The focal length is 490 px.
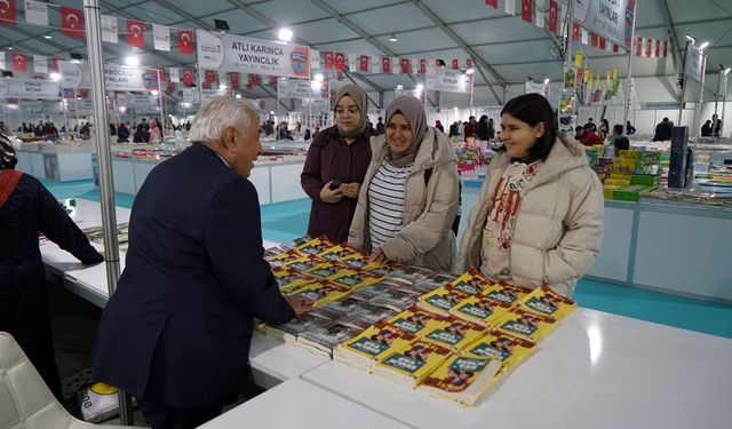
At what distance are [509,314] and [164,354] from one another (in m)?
1.07

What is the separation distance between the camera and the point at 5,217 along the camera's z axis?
6.49 feet

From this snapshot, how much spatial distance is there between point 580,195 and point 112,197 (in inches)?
69.3

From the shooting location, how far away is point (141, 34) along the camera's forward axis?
840cm

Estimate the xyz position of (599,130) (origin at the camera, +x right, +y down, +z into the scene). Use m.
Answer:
(4.63, -1.65, 9.70)

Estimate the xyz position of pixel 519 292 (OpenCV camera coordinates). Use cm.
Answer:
(58, 29, 185)

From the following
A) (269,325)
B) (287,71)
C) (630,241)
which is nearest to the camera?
(269,325)

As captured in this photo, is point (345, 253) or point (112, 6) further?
point (112, 6)

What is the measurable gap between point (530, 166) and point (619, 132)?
6.81m

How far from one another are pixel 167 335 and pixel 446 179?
1.42 metres

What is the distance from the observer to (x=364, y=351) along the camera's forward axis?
1370 millimetres

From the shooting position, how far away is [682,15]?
14195 millimetres

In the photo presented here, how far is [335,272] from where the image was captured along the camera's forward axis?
6.88ft

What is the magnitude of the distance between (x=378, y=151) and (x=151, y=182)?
1301 mm

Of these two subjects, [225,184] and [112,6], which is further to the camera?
[112,6]

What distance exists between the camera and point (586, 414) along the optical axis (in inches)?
45.1

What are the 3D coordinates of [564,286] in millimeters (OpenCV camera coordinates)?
(794, 288, 1962)

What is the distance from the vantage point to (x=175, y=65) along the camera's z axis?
25.0 metres

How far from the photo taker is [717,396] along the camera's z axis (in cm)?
123

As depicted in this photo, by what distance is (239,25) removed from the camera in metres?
19.2

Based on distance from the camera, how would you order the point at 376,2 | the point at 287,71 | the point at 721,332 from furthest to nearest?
the point at 376,2
the point at 287,71
the point at 721,332

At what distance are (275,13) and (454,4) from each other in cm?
657
